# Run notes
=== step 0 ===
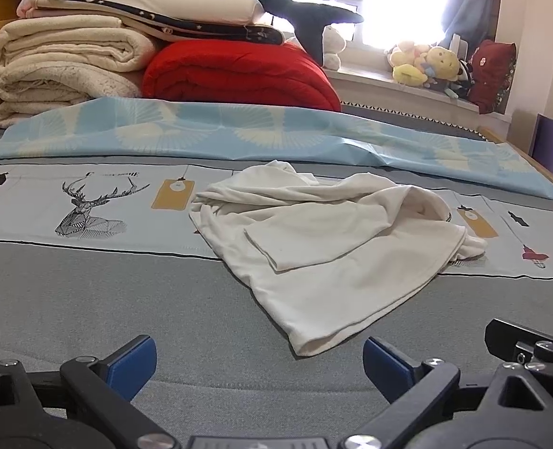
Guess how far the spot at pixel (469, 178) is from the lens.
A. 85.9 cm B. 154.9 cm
A
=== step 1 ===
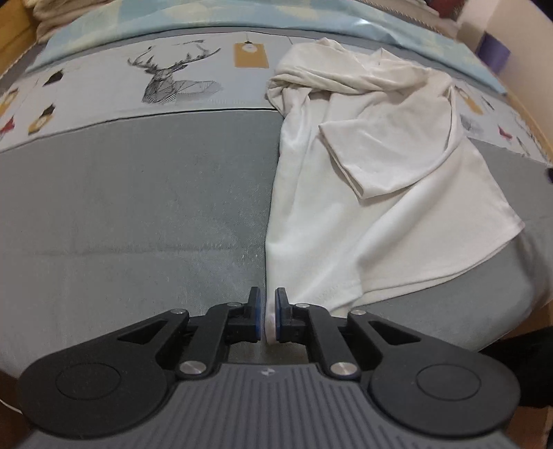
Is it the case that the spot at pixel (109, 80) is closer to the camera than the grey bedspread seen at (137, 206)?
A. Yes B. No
B
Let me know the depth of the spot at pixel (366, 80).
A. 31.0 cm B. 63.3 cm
A
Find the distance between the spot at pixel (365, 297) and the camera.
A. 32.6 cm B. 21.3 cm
B
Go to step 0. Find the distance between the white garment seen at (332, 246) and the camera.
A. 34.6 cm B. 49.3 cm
B
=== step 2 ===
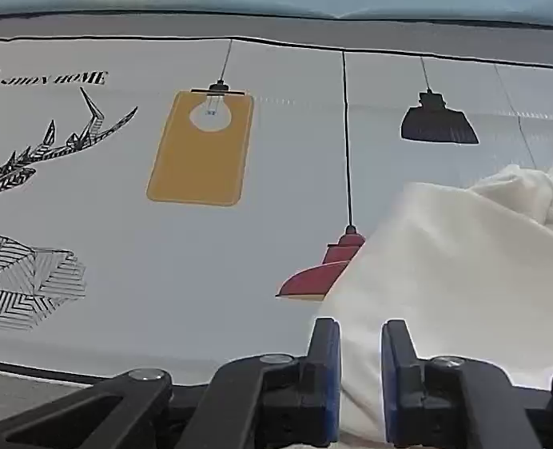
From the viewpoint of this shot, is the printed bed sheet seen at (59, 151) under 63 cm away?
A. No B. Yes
B
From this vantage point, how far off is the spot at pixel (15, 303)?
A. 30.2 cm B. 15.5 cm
A
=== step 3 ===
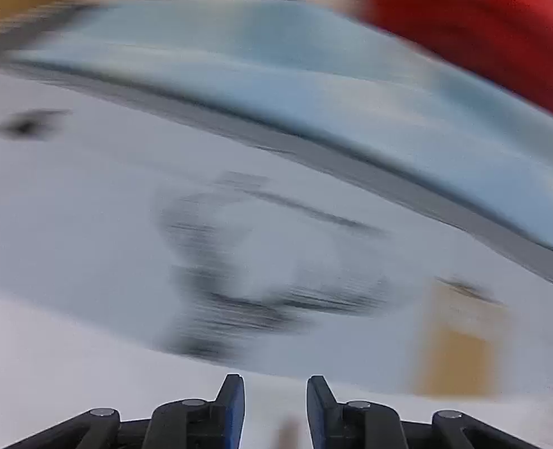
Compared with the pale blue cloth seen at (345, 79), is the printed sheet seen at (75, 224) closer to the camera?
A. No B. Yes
B
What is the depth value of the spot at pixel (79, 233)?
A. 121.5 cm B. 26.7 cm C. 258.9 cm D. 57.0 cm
B
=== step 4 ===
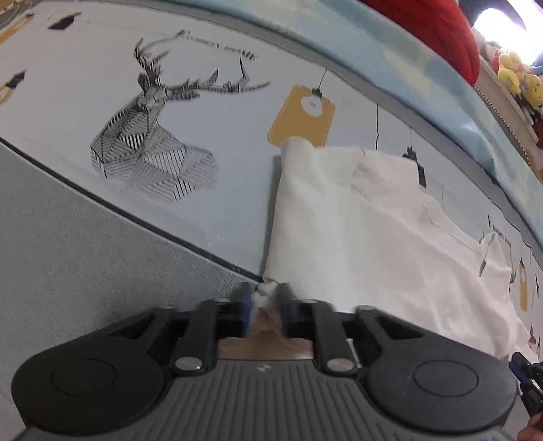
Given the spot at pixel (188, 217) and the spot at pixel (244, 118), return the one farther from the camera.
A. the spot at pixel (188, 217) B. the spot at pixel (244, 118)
B
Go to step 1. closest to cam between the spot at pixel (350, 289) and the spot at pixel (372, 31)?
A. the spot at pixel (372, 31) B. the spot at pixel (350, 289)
B
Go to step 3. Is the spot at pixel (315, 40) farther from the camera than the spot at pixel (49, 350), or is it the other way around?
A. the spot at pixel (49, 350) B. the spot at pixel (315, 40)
B
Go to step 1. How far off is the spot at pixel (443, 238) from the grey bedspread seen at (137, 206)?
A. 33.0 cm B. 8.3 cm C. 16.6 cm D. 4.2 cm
A
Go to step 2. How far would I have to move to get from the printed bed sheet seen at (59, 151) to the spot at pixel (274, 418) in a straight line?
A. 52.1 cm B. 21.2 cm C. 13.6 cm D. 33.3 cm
D
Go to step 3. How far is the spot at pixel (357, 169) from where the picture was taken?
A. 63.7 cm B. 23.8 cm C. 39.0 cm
C
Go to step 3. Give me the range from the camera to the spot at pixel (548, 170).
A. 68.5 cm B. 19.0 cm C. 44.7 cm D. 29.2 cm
C
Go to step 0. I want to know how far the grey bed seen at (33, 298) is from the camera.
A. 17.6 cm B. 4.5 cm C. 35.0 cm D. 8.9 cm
C
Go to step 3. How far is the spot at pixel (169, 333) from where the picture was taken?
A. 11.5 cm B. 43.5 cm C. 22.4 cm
C
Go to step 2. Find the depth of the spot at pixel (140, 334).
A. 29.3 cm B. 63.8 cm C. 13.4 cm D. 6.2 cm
A
